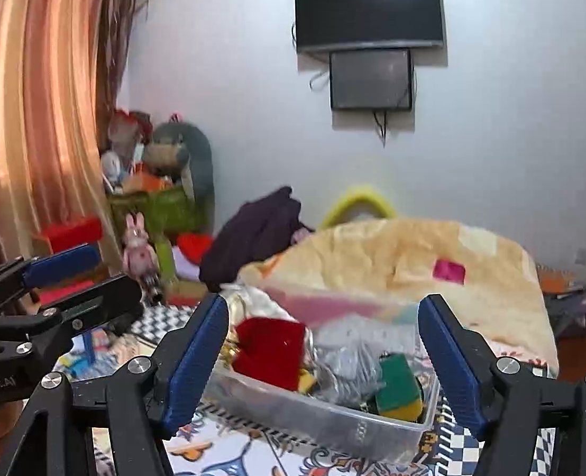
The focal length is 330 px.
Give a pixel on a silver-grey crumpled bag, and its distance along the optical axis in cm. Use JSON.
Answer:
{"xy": [346, 366], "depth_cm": 27.2}

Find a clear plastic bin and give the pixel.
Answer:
(357, 423)

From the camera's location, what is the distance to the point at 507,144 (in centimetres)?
129.3

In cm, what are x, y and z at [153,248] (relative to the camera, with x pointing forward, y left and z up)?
(119.4, 54.6, -4.5)

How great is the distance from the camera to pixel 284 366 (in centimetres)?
28.5

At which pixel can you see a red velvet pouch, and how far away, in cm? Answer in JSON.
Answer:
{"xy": [270, 350], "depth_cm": 28.9}

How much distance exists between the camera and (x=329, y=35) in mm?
1373

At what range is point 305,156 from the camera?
171.3 cm

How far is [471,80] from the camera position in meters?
1.26

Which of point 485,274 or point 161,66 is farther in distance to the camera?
point 161,66

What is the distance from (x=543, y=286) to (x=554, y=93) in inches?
37.40

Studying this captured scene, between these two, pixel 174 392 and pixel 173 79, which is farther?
pixel 173 79

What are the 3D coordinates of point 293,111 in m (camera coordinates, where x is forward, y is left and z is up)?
(1.650, 0.003, 0.671)

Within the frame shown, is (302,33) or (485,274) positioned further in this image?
(302,33)

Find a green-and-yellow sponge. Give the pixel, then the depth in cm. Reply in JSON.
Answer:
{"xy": [399, 388], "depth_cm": 24.0}

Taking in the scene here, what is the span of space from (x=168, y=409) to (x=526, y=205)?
5.813 ft

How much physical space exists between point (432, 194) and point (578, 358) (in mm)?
1106

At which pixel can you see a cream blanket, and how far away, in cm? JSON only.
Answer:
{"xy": [410, 254], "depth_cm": 81.8}

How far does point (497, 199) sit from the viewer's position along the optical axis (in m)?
1.40

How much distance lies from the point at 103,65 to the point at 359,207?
1.92 metres

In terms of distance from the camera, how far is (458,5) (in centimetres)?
113.3

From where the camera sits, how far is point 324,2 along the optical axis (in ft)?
4.31
